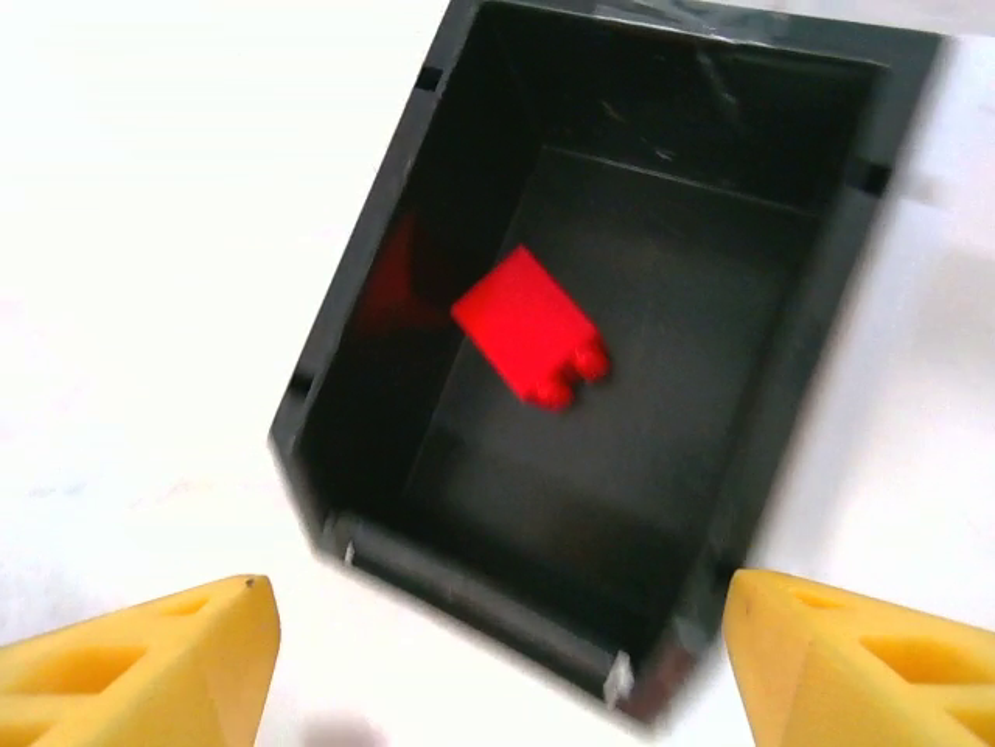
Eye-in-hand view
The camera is 21.8cm above the table.
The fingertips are 12.5cm off the table.
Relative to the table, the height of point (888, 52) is 7.7cm.
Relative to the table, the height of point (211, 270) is 0.0cm.
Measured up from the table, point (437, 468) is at 0.0cm.
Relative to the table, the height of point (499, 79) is 4.4cm.
